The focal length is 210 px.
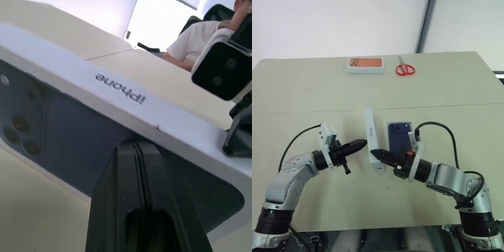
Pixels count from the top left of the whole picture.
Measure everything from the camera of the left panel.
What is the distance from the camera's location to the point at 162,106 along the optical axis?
4.12 inches

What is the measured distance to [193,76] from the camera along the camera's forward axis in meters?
0.175

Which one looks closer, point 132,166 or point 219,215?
point 132,166

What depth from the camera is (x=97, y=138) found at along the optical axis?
0.351 feet

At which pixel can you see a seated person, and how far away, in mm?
(192, 42), 991 mm

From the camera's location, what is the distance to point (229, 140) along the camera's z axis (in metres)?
0.093

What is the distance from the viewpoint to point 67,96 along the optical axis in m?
0.100

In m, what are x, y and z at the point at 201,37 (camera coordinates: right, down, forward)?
(0.351, -0.415, 0.981)

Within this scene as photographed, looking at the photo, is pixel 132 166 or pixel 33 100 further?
pixel 33 100

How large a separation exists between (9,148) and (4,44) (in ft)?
0.269

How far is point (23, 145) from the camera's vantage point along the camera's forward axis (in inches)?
5.41

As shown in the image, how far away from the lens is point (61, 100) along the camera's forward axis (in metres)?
0.102

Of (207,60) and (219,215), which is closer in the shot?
(219,215)

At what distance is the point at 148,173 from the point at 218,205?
58 millimetres

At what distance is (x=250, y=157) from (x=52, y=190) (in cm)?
12.5

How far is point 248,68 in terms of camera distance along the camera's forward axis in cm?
16.0

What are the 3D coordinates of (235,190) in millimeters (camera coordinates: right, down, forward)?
(49, 29, 95)

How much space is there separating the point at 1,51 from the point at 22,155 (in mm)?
77
